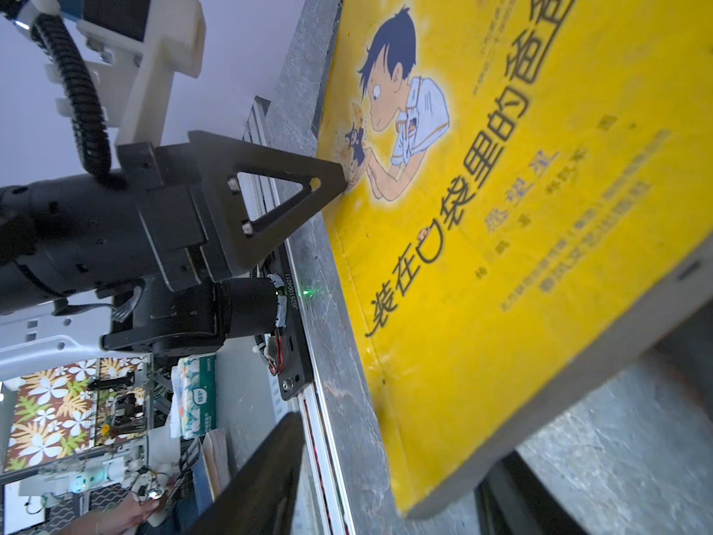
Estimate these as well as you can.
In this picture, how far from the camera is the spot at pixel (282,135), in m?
0.402 metres.

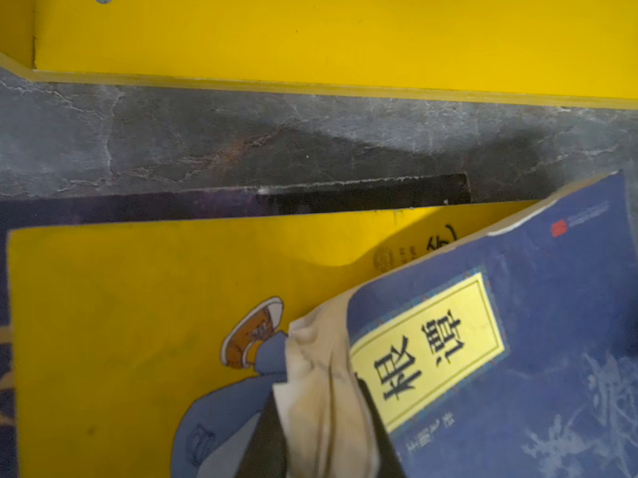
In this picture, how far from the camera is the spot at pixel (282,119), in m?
0.162 metres.

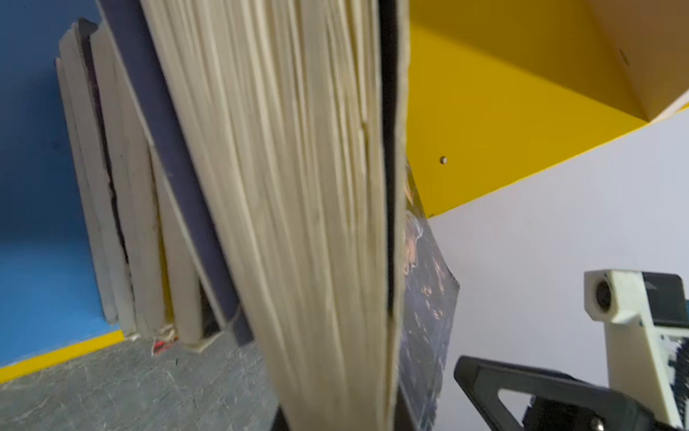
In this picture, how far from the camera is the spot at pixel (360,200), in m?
0.063 metres.

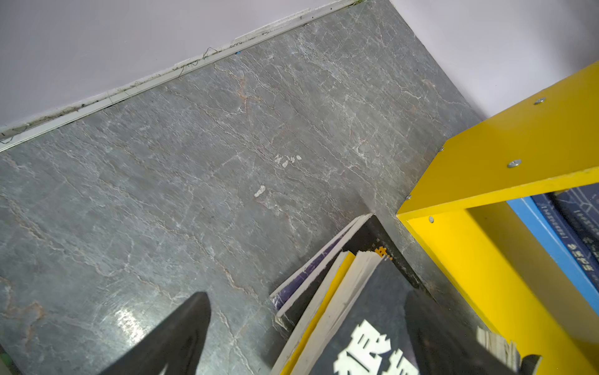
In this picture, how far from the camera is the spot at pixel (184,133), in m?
0.246 metres.

